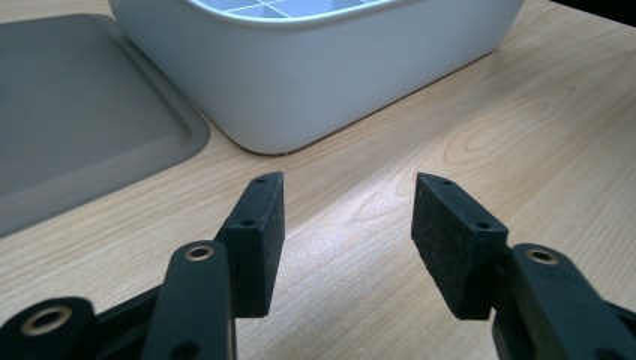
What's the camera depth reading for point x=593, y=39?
0.359 m.
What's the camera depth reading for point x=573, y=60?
0.315 m.
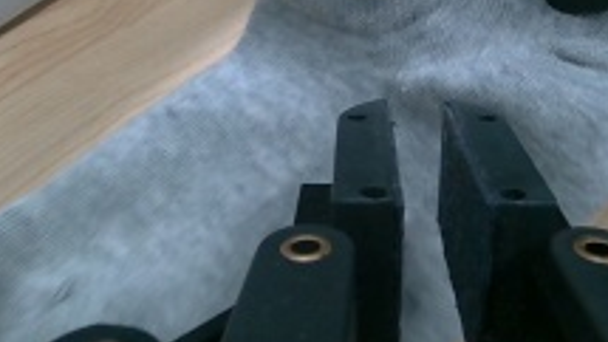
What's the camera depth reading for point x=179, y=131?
0.120 m.
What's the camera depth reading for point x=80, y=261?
0.108 m.
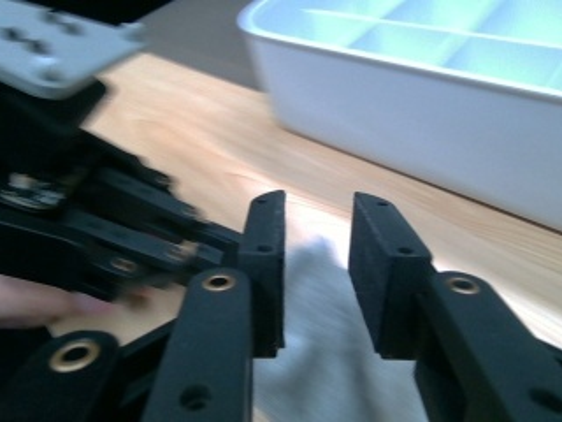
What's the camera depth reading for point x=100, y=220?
0.156 m.
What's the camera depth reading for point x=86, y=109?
0.140 m.
